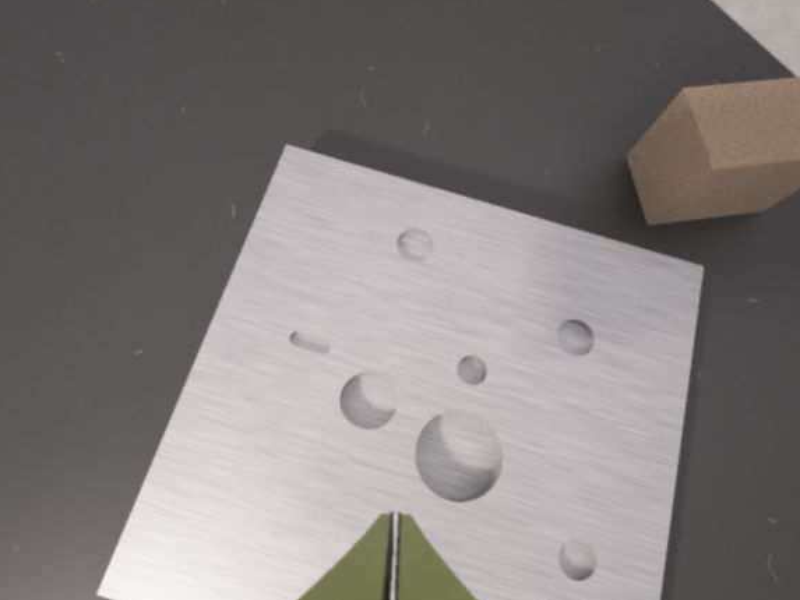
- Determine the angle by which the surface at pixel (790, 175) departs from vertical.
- 0°.
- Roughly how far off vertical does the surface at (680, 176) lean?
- 0°.
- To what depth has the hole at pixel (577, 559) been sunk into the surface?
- 4 millimeters.
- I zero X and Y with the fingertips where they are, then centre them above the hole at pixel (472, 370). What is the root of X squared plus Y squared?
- 63 millimeters.
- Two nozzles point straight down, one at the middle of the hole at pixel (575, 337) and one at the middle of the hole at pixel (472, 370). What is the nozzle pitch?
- 47 millimeters.
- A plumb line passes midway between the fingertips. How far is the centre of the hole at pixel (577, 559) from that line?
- 74 millimeters.
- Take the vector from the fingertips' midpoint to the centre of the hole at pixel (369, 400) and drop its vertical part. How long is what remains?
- 41 millimeters.
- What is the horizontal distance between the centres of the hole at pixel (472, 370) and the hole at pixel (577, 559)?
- 81 millimeters.
